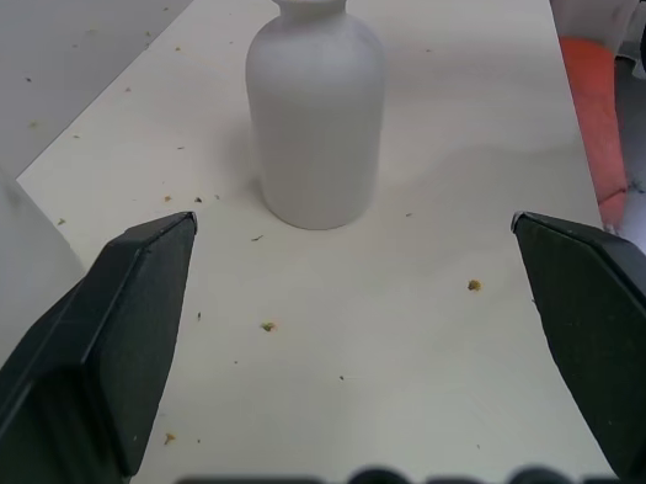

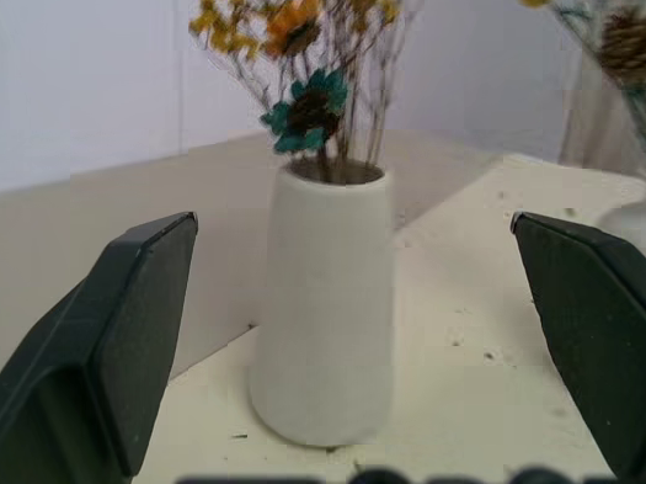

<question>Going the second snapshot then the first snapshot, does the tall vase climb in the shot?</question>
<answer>yes</answer>
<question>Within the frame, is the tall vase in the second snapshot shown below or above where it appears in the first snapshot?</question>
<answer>below</answer>
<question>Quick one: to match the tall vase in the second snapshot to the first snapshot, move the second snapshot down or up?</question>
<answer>up</answer>
